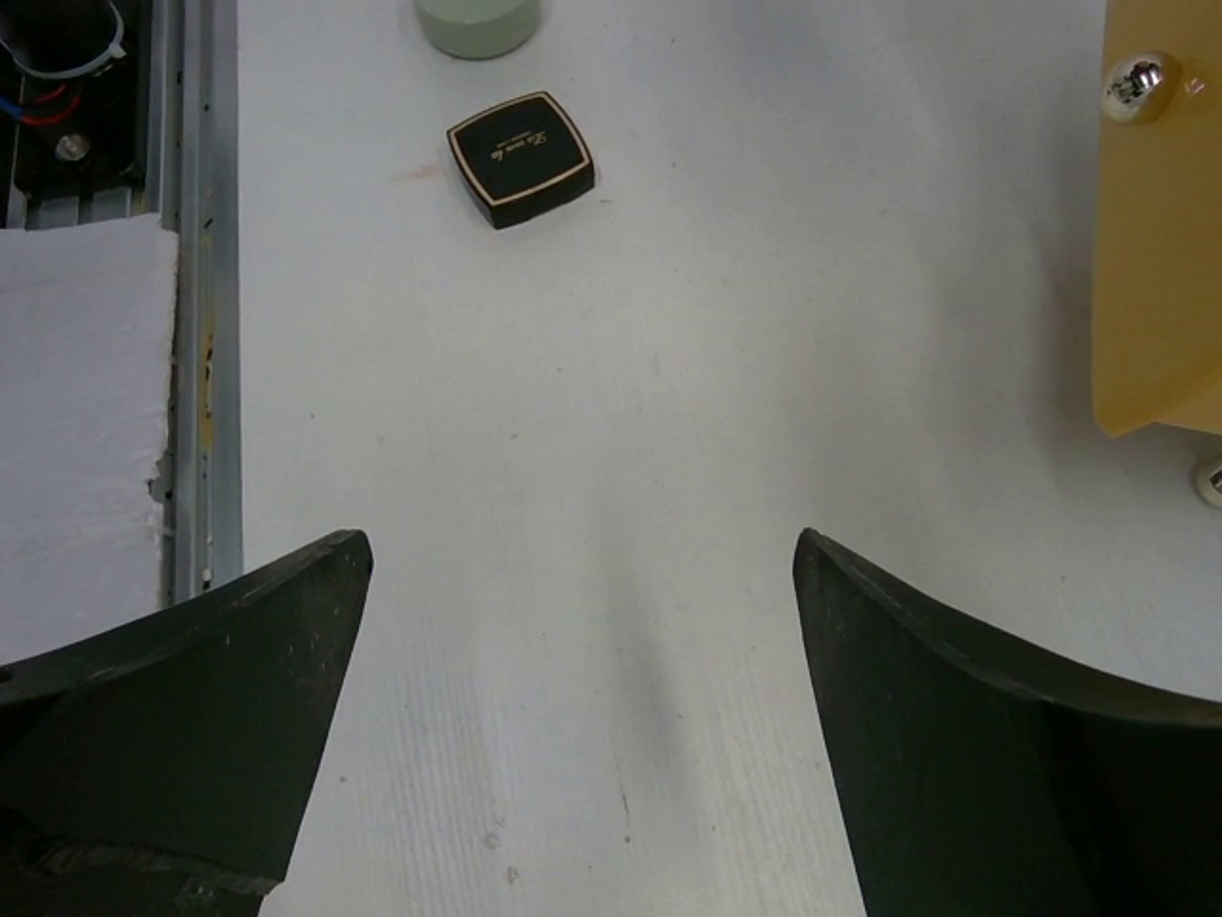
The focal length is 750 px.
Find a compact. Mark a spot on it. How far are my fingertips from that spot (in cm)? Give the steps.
Where the fingertips would meet: pixel (579, 553), depth ≈ 14.9 cm
Compact: pixel (520, 159), depth ≈ 39.7 cm
Ahead = object depth - fingertip depth = 39.7 - 14.9 = 24.8 cm
Right of the fingertips ≈ -4.2 cm
Down from the fingertips ≈ -18.2 cm
Distance = √(ahead² + right² + down²) = √(24.8² + (-4.2)² + (-18.2)²) = 31.0 cm
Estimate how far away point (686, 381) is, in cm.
37.0
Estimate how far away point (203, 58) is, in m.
0.467
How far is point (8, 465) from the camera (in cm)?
36.3
